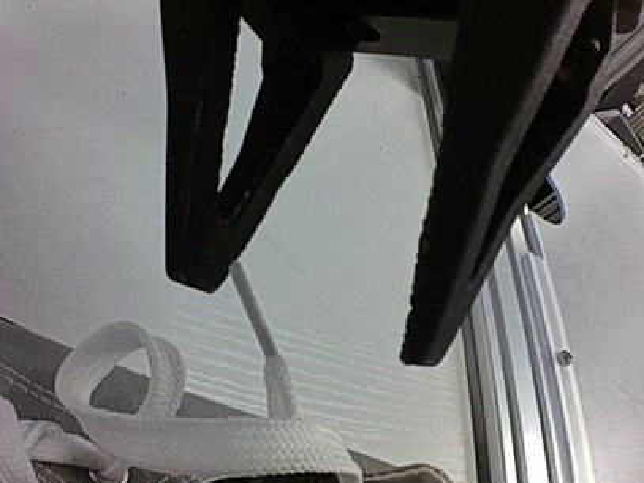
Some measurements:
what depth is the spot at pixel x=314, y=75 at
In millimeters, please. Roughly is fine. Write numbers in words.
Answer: One hundred twenty-eight millimetres.
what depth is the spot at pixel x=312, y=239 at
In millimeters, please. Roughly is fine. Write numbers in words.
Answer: Two hundred seventy-six millimetres.
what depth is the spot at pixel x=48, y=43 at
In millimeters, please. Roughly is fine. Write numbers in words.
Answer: Two hundred thirty-six millimetres.
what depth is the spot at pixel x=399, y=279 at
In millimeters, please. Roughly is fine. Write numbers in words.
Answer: Two hundred ninety-nine millimetres.
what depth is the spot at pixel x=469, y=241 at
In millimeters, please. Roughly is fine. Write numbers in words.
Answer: Seventy-five millimetres.
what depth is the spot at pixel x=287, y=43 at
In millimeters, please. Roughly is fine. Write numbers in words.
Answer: One hundred twenty millimetres.
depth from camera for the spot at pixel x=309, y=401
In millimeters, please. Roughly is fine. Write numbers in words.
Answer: Two hundred twenty-one millimetres.
